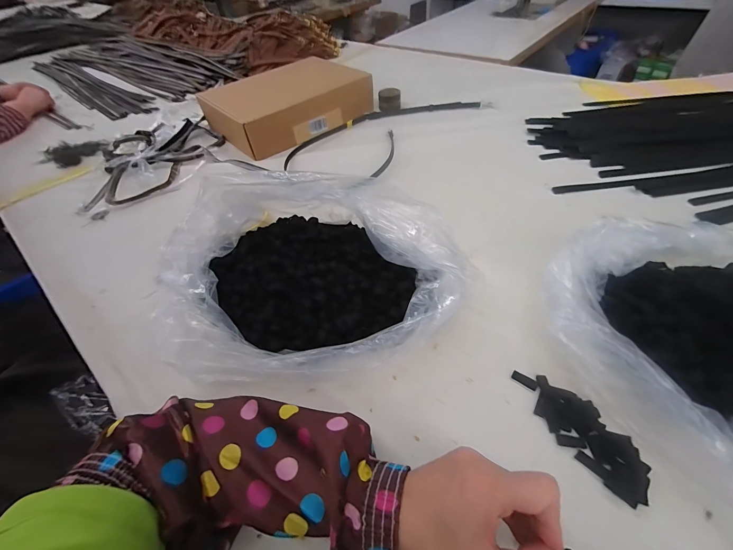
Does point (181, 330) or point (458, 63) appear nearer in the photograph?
point (181, 330)

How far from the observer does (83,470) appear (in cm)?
22.3

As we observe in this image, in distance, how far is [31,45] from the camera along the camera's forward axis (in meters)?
1.531

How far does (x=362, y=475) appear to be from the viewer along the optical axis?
23.1cm

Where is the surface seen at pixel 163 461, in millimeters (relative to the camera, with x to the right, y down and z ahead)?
(-143, 131, 221)

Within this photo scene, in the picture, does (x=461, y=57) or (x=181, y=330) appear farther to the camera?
(x=461, y=57)

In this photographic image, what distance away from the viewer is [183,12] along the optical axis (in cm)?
135.9

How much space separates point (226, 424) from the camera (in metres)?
0.262

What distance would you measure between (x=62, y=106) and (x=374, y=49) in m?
1.082

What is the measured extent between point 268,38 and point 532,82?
88.0 cm

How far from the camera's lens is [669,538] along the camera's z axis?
25.4 centimetres

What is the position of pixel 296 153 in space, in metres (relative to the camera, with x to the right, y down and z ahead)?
(-0.154, -0.267, 0.686)

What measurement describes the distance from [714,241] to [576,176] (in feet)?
0.771

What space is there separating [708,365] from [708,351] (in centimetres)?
1.4

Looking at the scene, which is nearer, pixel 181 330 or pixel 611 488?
pixel 611 488

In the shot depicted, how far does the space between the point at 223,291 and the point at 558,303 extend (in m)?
0.410

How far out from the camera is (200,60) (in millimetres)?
1102

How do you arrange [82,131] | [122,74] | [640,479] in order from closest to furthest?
[640,479] < [82,131] < [122,74]

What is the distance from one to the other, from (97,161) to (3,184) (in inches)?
9.17

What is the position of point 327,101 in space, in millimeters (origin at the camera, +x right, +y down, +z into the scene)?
(-92, -411, 740)

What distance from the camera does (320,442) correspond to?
9.00 inches

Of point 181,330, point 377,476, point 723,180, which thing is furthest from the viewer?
point 723,180

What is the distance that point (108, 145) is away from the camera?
78.6cm
